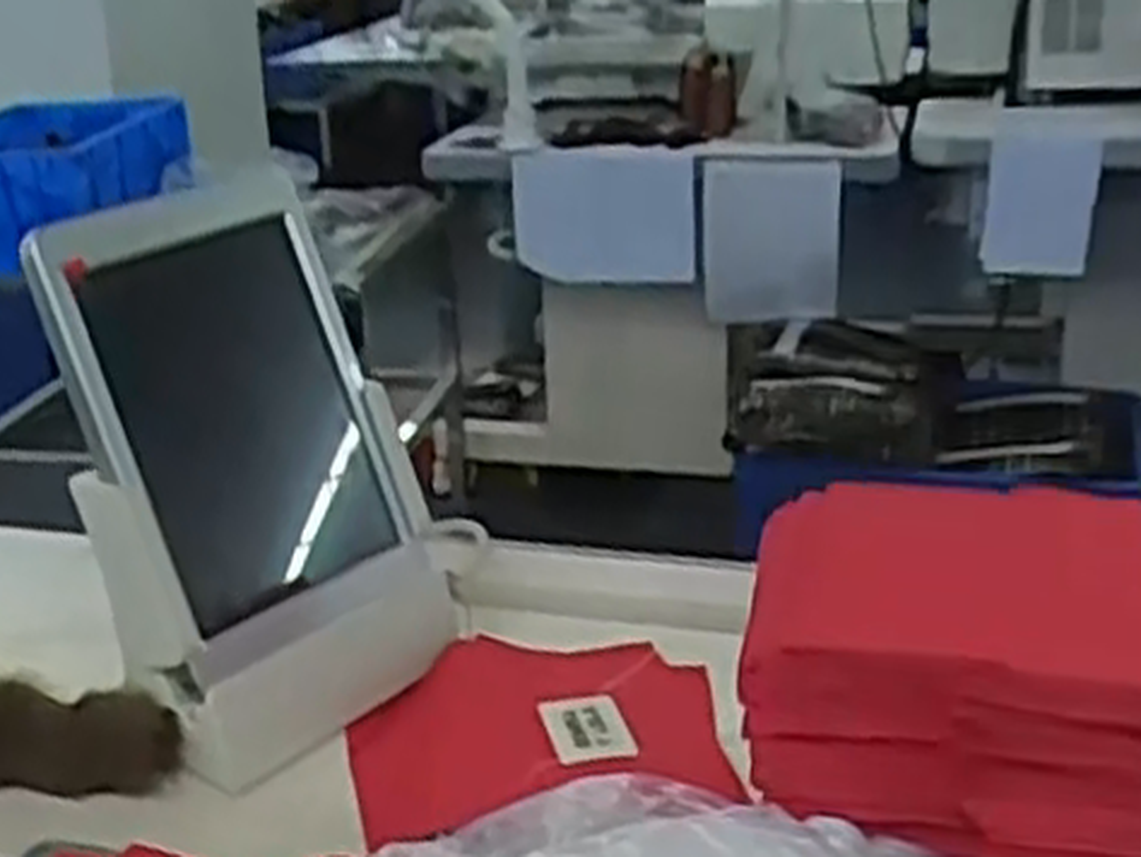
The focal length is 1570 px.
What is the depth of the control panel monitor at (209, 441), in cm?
70.6
